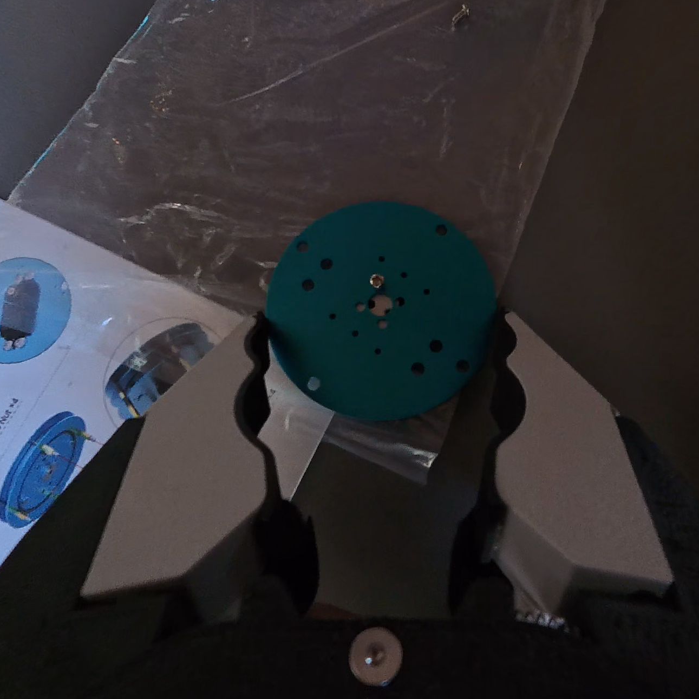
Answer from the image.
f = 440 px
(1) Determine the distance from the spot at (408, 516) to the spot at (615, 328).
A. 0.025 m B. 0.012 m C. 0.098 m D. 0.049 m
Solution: C.
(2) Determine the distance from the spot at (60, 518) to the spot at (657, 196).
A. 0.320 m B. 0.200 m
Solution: B.
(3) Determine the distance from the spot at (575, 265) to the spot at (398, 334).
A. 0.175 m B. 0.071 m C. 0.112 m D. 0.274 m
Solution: B.
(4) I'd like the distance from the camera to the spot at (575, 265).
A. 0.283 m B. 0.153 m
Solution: B.
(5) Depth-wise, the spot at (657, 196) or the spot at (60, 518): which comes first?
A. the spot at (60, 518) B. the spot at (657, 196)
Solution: A.
